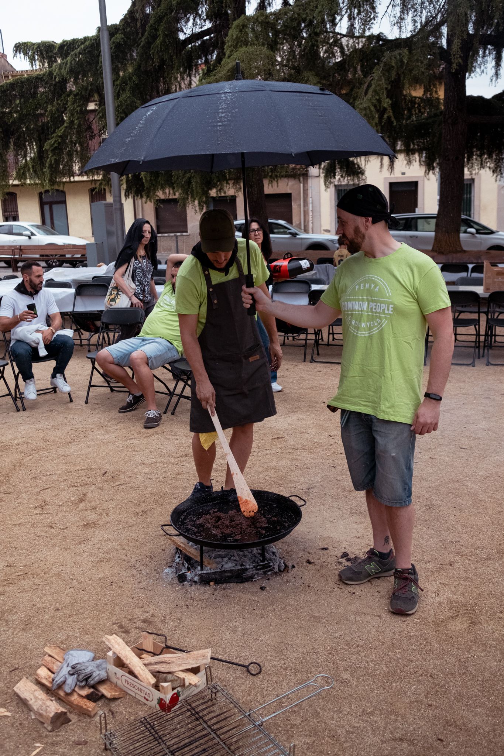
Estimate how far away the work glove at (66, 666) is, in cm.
283.0
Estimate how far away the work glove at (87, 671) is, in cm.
281.6
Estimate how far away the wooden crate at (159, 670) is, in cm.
270.3
